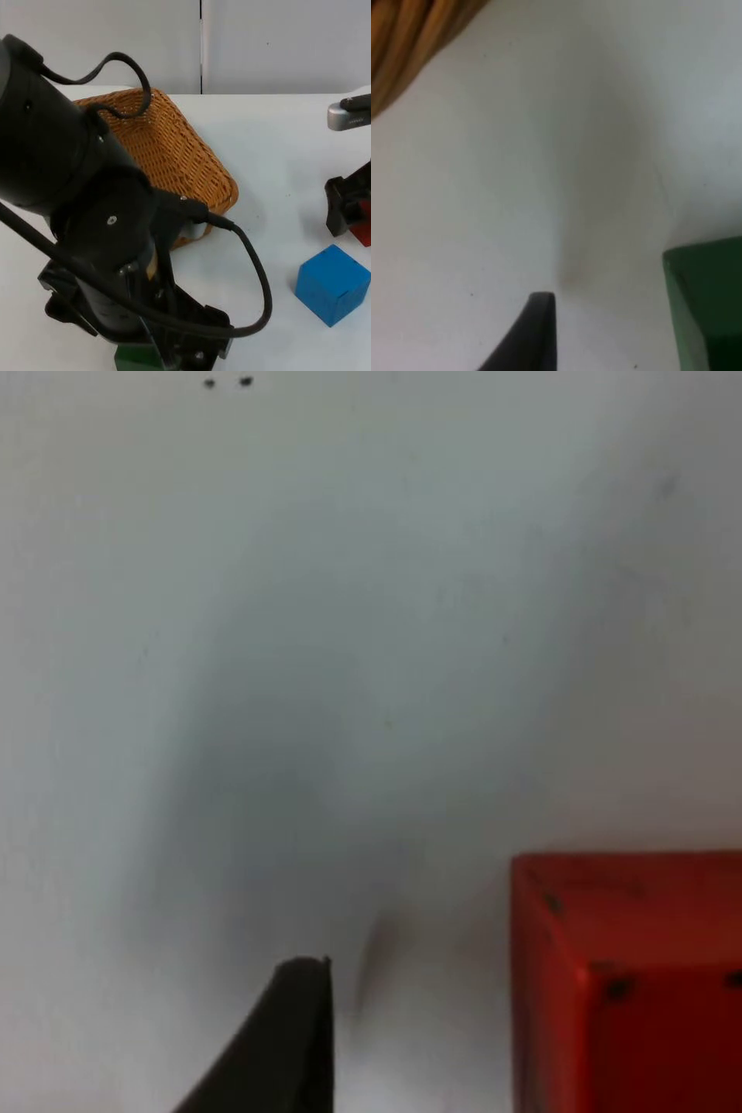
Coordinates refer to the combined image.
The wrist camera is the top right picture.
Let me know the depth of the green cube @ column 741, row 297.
4.0 in

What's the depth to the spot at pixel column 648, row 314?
5.5 in

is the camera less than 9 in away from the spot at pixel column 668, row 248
yes

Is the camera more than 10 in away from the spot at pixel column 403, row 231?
no

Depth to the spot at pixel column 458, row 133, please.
5.2 in

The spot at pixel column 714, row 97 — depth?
5.0 in

